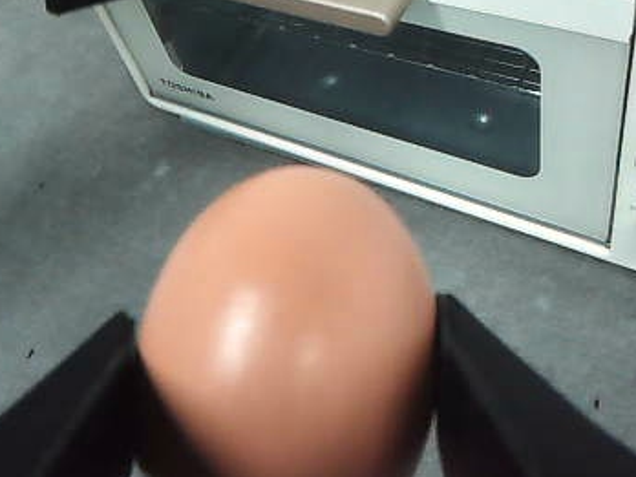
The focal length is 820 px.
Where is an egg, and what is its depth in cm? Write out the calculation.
Location: (287, 329)
Edge pixels: (147, 370), (430, 370)
Apparent span = 430 − 147 = 283 px
Physical span ≈ 3.7 cm
Depth = focal length × physical span ÷ apparent span = 820 × 3.7 ÷ 283 = 10.7 cm
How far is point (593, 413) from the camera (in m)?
0.39
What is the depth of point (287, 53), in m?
0.52
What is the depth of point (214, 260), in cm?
10.8
